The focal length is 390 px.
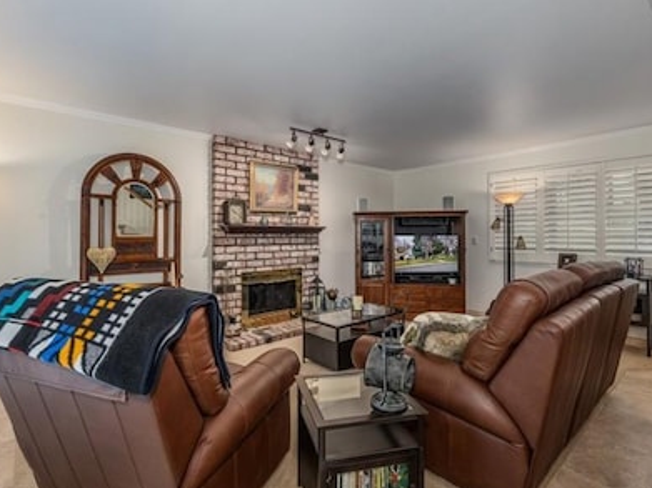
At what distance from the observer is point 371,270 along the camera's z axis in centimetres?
556

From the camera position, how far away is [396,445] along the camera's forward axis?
58.1 inches

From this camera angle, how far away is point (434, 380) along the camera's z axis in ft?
5.90

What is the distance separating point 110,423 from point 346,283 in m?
4.64

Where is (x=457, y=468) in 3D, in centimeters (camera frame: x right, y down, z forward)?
(60, 103, 176)

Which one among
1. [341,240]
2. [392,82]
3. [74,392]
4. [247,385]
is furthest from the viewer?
[341,240]

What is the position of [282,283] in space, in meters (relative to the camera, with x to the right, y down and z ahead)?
(-0.55, 0.51, 4.88)

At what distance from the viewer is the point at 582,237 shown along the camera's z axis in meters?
4.48

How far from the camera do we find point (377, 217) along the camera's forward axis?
5.50 metres

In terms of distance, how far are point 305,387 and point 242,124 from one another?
291 cm

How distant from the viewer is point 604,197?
4291 millimetres

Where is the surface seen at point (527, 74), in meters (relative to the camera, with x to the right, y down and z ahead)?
(1.39, -1.17, 2.71)

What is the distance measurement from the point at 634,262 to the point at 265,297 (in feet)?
12.9

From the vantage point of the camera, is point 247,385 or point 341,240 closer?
point 247,385

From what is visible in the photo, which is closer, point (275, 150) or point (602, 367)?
point (602, 367)

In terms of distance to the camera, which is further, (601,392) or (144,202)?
(144,202)

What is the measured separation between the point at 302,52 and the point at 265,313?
10.2 ft

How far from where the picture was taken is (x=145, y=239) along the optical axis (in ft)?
12.2

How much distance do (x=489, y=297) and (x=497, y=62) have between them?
140 inches

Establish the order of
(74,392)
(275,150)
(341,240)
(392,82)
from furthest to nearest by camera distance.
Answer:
1. (341,240)
2. (275,150)
3. (392,82)
4. (74,392)

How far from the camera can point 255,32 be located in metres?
2.15

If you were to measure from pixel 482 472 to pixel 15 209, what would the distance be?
3719 mm

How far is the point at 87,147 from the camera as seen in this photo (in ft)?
11.4
